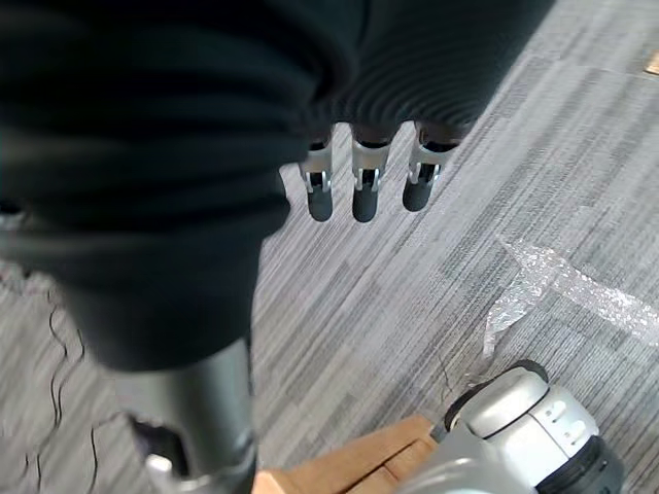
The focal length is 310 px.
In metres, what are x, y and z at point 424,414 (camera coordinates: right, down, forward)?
(0.218, 0.326, 0.654)

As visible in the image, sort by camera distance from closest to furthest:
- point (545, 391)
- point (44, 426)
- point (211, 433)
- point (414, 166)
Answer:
point (211, 433) < point (414, 166) < point (545, 391) < point (44, 426)

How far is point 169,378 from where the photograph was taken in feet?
0.229

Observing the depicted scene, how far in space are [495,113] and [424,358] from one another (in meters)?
0.610

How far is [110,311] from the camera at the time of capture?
60 millimetres

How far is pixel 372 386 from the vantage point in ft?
2.359

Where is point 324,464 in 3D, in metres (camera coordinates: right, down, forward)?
(0.004, 0.229, 0.346)

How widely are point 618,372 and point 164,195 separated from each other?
766 mm

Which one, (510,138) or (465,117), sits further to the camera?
(510,138)

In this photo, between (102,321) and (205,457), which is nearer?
(102,321)

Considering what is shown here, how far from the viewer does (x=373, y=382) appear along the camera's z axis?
720 millimetres

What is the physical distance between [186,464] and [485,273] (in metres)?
0.708

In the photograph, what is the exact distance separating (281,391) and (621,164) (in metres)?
0.913

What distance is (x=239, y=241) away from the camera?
0.206ft

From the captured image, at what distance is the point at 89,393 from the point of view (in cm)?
104.0

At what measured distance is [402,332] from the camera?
0.719m

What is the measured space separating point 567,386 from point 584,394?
2.7cm

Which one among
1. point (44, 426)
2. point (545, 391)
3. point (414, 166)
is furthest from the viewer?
point (44, 426)

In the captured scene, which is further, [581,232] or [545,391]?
[581,232]

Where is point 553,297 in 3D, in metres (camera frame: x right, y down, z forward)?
(0.456, 0.076, 0.610)

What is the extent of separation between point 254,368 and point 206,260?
88.4 cm

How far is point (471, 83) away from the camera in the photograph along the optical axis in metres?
0.074

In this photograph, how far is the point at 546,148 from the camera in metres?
0.684
